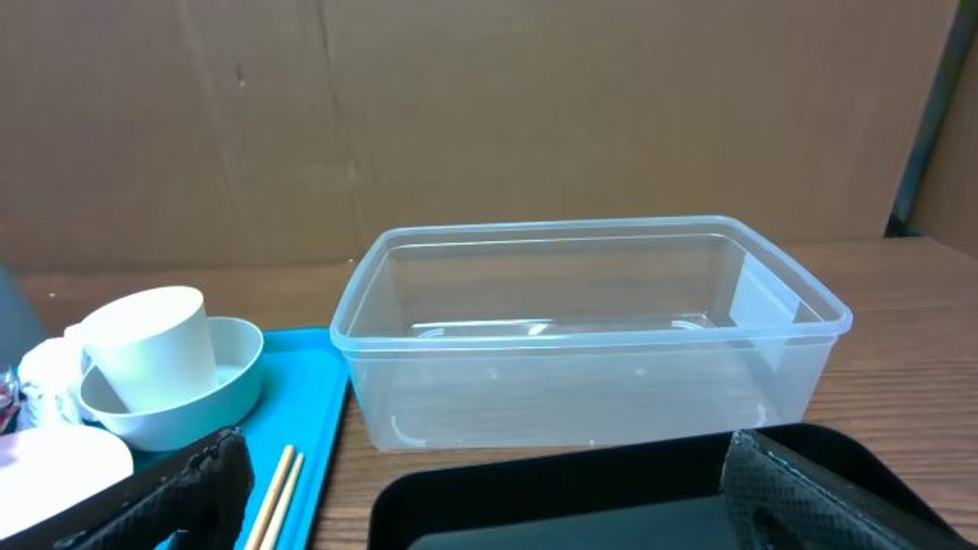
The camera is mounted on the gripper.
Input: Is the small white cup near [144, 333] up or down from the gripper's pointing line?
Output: down
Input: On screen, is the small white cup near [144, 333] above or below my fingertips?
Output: above
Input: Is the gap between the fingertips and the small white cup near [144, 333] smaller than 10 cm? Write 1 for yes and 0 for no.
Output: 0
